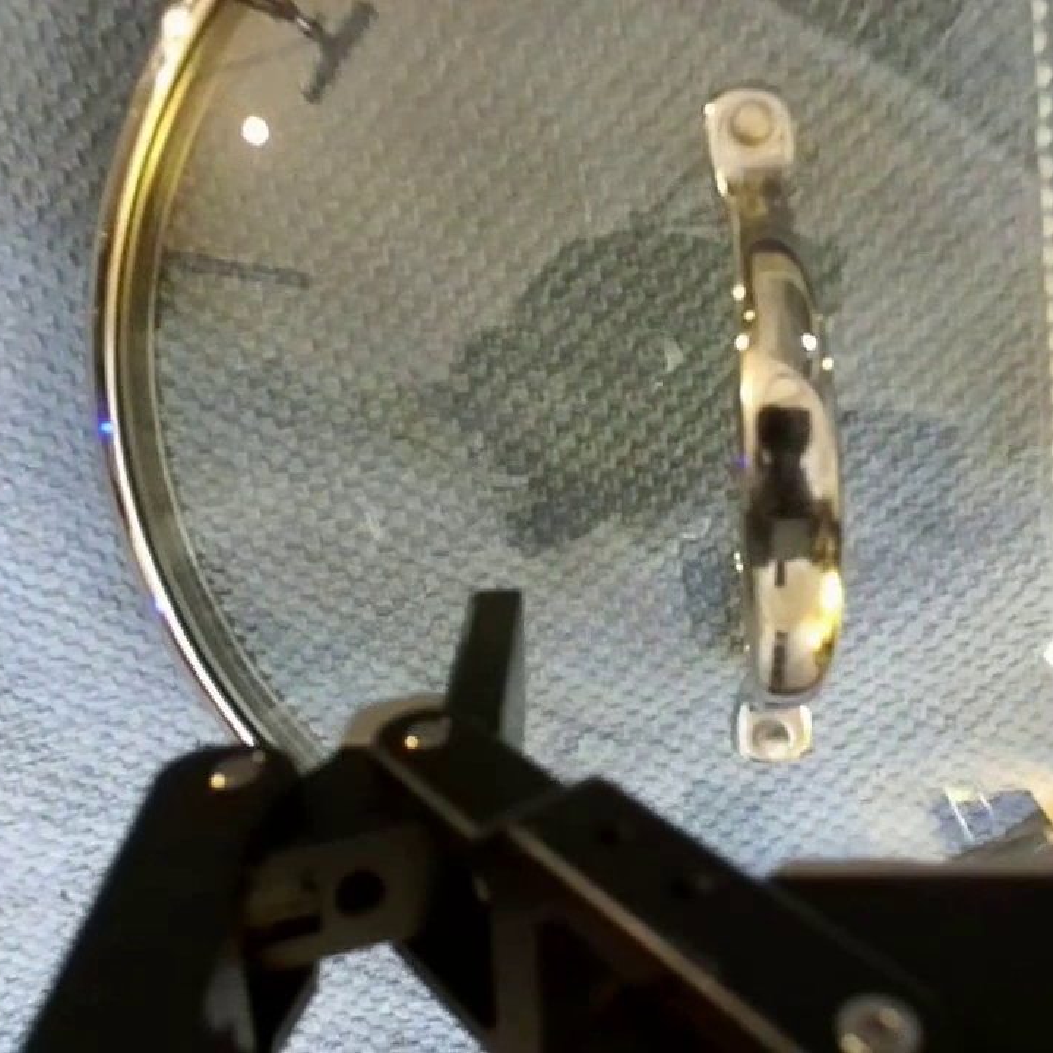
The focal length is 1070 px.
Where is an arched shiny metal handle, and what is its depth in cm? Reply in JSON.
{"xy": [784, 392], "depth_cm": 15.8}
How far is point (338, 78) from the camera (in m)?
0.202
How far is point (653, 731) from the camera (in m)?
0.241
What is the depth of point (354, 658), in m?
0.235
